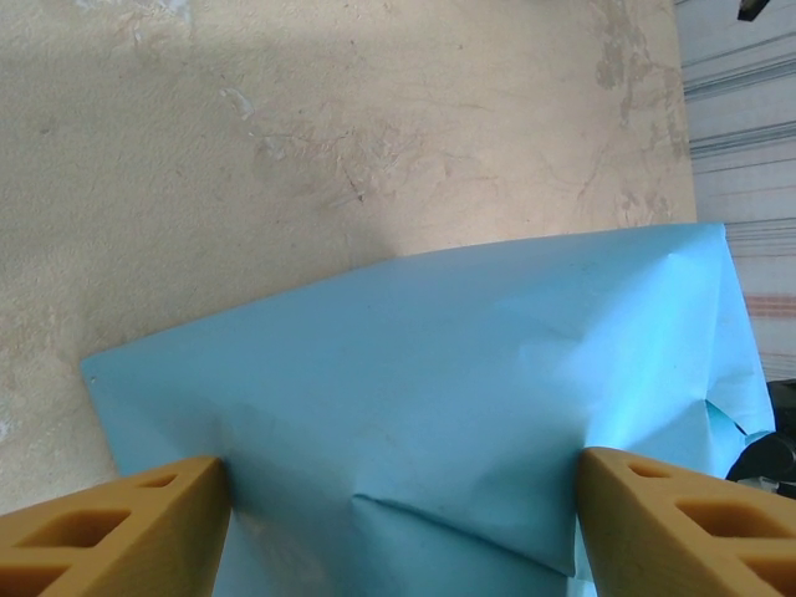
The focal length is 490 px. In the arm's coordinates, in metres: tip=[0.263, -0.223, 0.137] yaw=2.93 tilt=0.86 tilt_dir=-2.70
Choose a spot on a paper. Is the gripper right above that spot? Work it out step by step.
Paper: pixel (399, 411)
Going straight down, the gripper lands at: (397, 472)
Gap right in the picture ≈ -0.007 m
Gap up in the picture ≈ 0.015 m
Picture right, in the arm's axes = (cos(yaw), sin(yaw)) = (cos(2.93), sin(2.93)) = (-0.978, 0.210)
Picture up, in the arm's axes = (-sin(yaw), cos(yaw)) = (-0.210, -0.978)
Move = gap right × picture right + gap up × picture up = -0.007 × (-0.978, 0.210) + 0.015 × (-0.210, -0.978) = (0.004, -0.016) m
Target = tip + move = (0.263, -0.223) + (0.004, -0.016) = (0.267, -0.239) m
Length of the move = √(0.004² + (-0.016)²) = 0.016 m
Lined up (within 0.02 m)? 0.016 < 0.02, so yes
